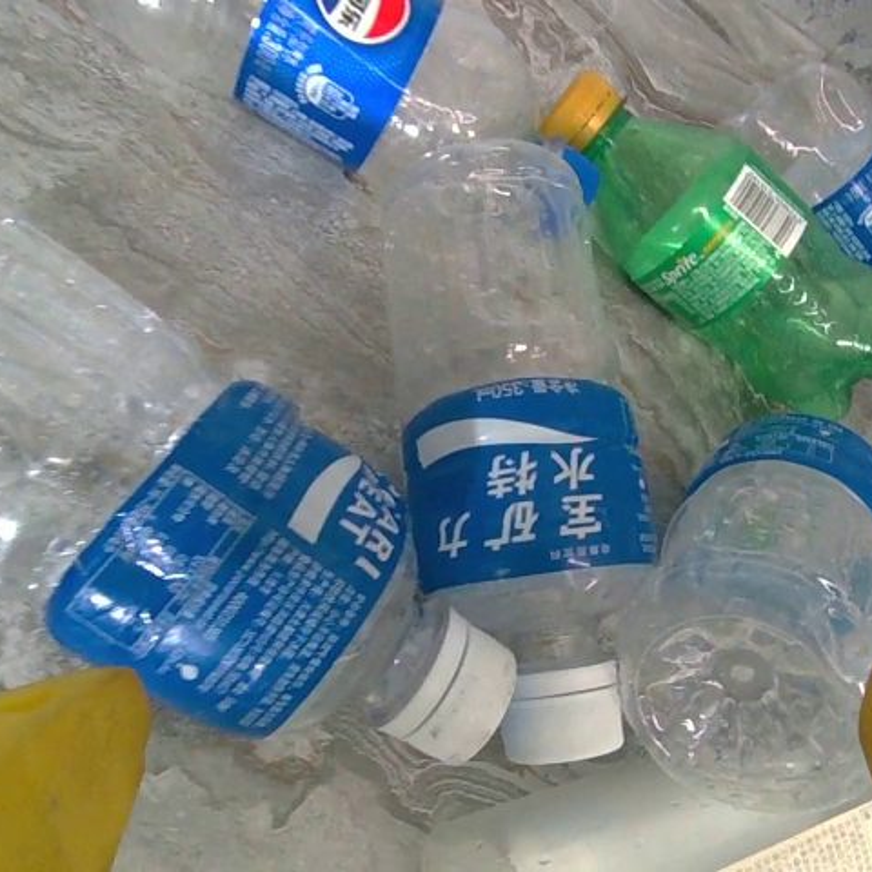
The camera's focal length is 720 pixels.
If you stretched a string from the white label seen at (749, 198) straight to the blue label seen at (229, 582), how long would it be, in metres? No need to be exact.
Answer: 0.21
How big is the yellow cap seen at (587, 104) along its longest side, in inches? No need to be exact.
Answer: 1
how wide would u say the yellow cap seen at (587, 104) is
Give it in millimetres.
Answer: 17
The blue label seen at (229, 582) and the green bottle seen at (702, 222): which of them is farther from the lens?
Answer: green bottle
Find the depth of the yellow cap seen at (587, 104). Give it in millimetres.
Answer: 243
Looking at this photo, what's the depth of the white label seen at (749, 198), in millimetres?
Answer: 241
